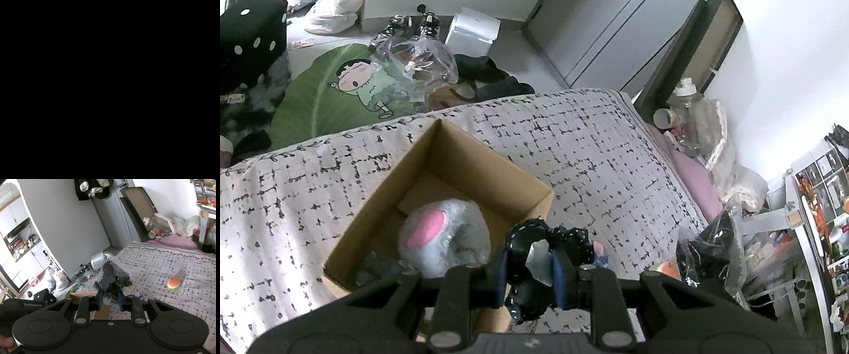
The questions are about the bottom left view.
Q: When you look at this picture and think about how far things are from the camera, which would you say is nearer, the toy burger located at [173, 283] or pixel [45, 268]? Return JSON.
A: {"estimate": "toy burger located at [173, 283]"}
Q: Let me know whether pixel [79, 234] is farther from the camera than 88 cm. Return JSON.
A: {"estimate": true}
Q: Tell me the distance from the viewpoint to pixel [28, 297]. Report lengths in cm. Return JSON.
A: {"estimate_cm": 158.5}
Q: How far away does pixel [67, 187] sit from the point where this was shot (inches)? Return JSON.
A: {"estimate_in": 37.5}
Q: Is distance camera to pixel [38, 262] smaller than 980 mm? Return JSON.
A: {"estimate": false}
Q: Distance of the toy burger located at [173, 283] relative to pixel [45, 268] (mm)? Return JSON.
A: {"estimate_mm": 2572}
